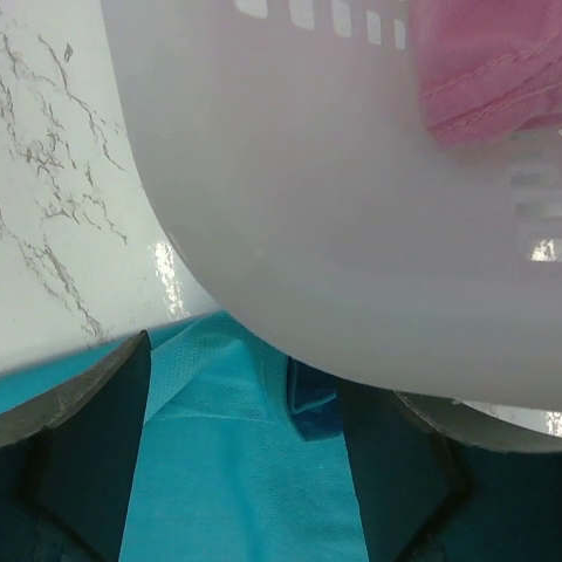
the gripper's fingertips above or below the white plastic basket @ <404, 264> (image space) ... Below
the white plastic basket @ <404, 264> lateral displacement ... Right by 2.3 centimetres
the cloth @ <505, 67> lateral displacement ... Right by 4.7 centimetres
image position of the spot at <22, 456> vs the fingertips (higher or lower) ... Lower
